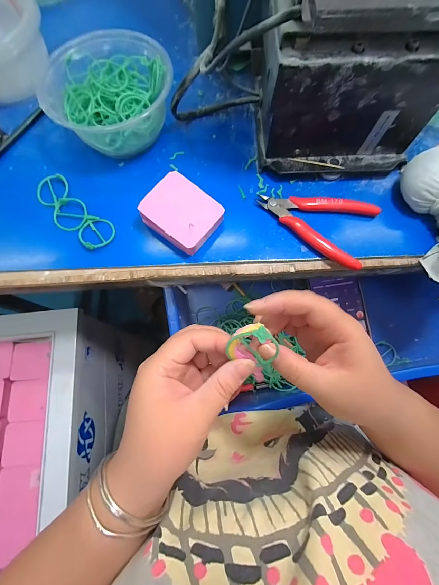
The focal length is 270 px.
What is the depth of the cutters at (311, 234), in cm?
27.8
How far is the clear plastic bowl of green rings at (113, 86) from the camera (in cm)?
29.5
